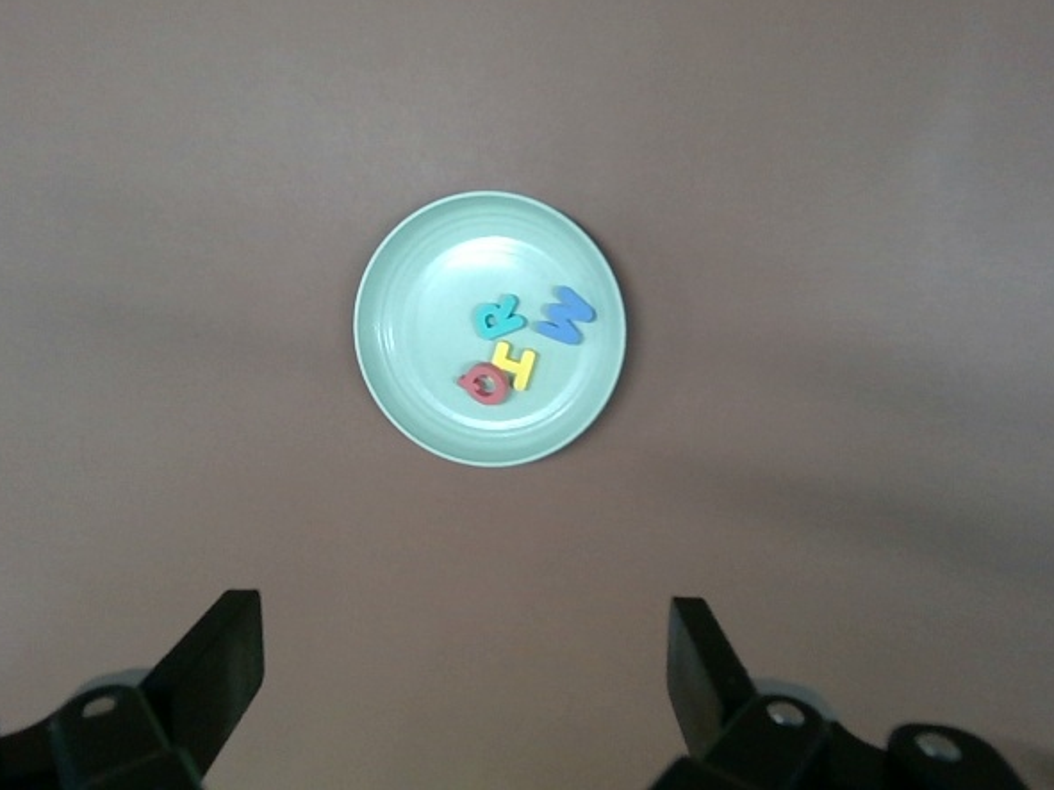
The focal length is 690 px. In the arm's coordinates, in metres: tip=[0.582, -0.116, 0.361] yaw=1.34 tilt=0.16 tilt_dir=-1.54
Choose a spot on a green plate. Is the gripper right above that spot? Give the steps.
Green plate: at (471, 250)
Spot straight below the gripper: (572, 391)
Offset right in the image ~ -0.074 m
Offset up in the image ~ 0.104 m
Image right, in the arm's axes = (cos(yaw), sin(yaw)) = (cos(1.34), sin(1.34)) = (0.229, 0.973)
Image up, in the arm's axes = (-sin(yaw), cos(yaw)) = (-0.973, 0.229)
Move = offset right * image right + offset up * image up = -0.074 * (0.229, 0.973) + 0.104 * (-0.973, 0.229) = (-0.118, -0.048) m
New position = tip + move = (0.582, -0.116) + (-0.118, -0.048) = (0.464, -0.164) m
Length of the move = sqrt((-0.118)**2 + (-0.048)**2) = 0.127 m
Lined up (within 0.02 m)? 0.127 >= 0.02, so no
